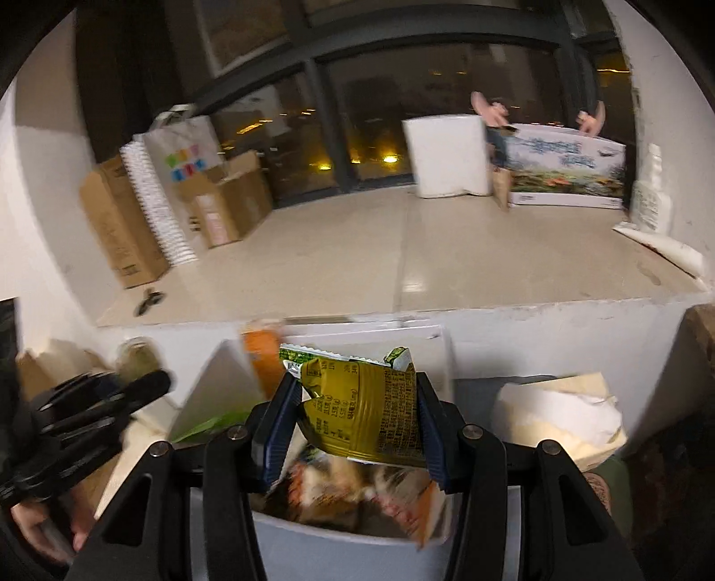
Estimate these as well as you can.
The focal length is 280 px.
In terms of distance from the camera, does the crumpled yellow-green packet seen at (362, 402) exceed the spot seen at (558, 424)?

no

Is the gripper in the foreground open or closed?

Partly open, gripping a packet

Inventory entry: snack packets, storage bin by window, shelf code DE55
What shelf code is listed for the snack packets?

The shelf code listed for the snack packets is DE55.

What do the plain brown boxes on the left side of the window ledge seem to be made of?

Cardboard

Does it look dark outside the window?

Yes, it looks dark outside, with a few yellow lights showing.

